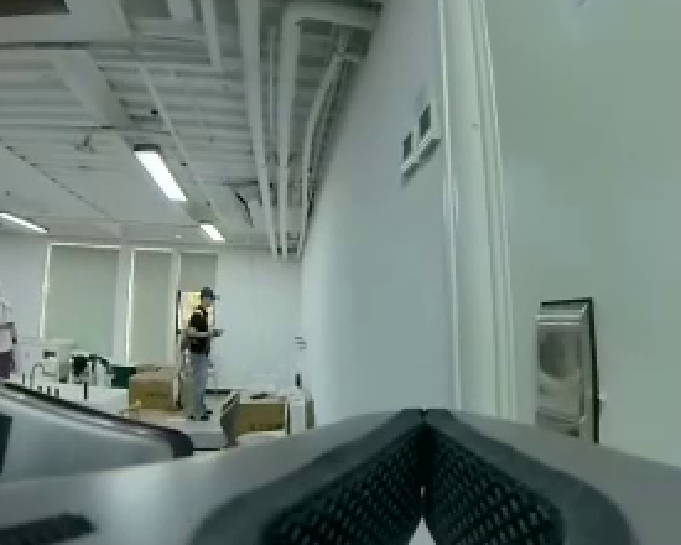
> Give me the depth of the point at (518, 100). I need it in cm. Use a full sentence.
Relative to the camera, the point at (518, 100) sits at a depth of 37.6 cm.
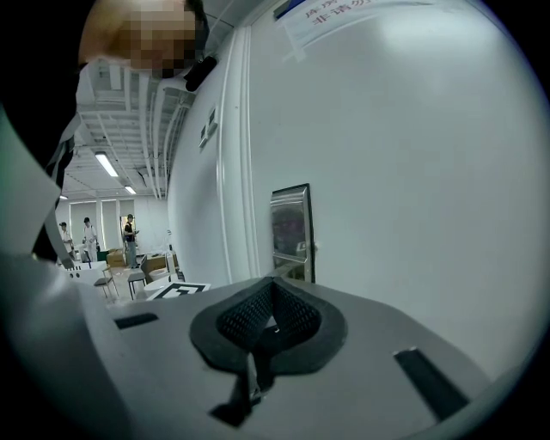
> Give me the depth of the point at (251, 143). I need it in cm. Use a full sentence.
Relative to the camera, the point at (251, 143) sits at a depth of 25.7 cm.
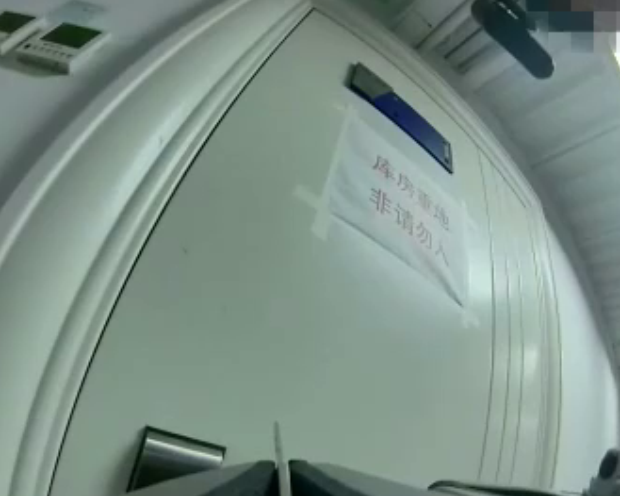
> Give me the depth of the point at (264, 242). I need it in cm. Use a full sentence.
Relative to the camera, the point at (264, 242) sits at a depth of 29.5 cm.
